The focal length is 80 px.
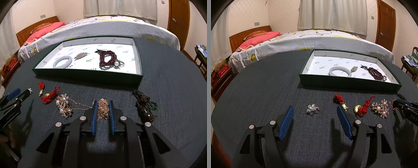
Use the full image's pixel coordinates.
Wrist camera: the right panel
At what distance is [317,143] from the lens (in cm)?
10.0

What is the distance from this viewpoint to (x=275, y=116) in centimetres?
13.6

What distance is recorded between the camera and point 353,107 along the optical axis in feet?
0.481

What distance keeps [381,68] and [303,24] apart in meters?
1.860

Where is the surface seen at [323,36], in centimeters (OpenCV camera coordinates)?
(5.8, -35.7, 48.4)

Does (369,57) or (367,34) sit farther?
(367,34)

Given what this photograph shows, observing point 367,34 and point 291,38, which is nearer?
point 291,38

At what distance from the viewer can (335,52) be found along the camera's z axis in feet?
1.051

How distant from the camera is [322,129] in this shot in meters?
0.118

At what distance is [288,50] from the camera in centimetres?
53.8

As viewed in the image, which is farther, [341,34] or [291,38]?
[341,34]

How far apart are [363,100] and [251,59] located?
925 millimetres

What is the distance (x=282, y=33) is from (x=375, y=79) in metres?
2.231

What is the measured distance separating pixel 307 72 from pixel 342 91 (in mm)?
119

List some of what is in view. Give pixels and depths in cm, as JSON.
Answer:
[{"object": "silver flower brooch", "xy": [313, 109], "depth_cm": 13.9}]

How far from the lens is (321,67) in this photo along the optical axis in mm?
263

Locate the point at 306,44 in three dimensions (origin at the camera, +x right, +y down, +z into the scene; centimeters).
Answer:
(-6.6, -30.2, 51.1)

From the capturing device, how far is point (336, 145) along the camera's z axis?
0.095 metres
